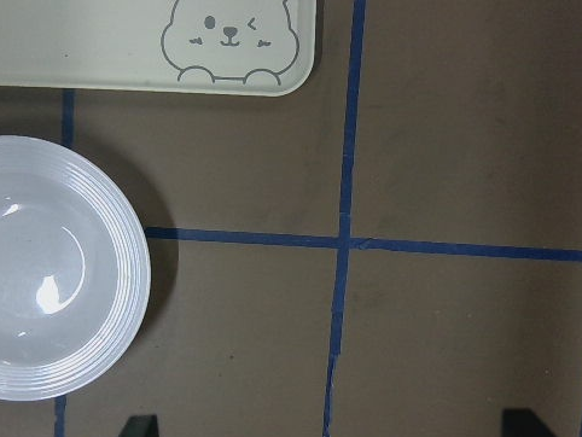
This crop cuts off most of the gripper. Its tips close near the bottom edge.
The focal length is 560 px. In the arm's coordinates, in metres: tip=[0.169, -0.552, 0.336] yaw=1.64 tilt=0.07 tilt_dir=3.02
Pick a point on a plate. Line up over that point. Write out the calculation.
Plate: at (23, 264)
Spot straight below the gripper: (295, 272)
Error right in the picture ≈ -0.237 m
Error up in the picture ≈ 0.011 m
Picture right, in the arm's axes = (cos(yaw), sin(yaw)) = (cos(1.64), sin(1.64)) = (-0.069, 0.998)
Picture up, in the arm's axes = (-sin(yaw), cos(yaw)) = (-0.998, -0.069)
Move = error right × picture right + error up × picture up = -0.237 × (-0.069, 0.998) + 0.011 × (-0.998, -0.069) = (0.005, -0.237) m
Target = tip + move = (0.169, -0.552) + (0.005, -0.237) = (0.174, -0.789) m
Distance to move = √(0.005² + (-0.237)²) = 0.237 m
Lined up before the move (within 0.02 m)? 0.237 ≥ 0.02, so no
